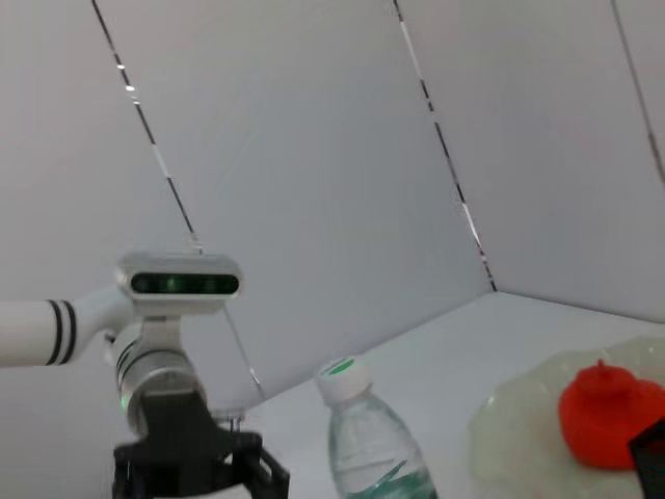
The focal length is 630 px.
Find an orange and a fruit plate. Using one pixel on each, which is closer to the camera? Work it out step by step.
Orange: pixel (606, 414), depth: about 47.5 cm
Fruit plate: pixel (520, 442), depth: about 52.4 cm
Compare the depths: 47.5 < 52.4
Closer to the camera: orange
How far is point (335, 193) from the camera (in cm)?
93.8
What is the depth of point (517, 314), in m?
0.880
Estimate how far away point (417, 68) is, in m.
0.954
